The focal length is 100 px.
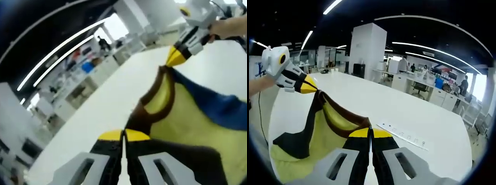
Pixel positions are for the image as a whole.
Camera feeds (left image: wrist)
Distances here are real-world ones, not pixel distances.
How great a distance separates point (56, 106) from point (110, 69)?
1.591m

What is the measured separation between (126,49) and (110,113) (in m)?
2.217

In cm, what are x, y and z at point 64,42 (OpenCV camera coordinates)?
(-295.3, -243.3, 375.7)

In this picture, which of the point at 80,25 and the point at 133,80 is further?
the point at 80,25

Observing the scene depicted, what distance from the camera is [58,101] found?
6.272 ft

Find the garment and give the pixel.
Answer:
(189, 119)

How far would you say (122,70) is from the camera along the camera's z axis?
0.933 m

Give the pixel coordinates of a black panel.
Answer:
(189,158)

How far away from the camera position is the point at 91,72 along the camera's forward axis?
213.4cm

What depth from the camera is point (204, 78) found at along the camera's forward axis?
314mm

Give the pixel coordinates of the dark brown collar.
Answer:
(149, 112)

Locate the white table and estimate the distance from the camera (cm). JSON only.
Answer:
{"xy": [109, 105], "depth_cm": 59.2}

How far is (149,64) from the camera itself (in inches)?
28.31

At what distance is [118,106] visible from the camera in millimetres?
540

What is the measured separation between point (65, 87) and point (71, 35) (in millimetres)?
3601

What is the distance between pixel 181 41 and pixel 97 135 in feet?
1.652

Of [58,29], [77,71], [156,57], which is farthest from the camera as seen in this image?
[58,29]

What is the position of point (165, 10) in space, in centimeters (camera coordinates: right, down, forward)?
(199.9, -385.0, 309.8)

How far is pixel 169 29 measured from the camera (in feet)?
12.473

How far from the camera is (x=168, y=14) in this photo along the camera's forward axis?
3.158 m

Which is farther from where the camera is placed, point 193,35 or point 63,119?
point 63,119
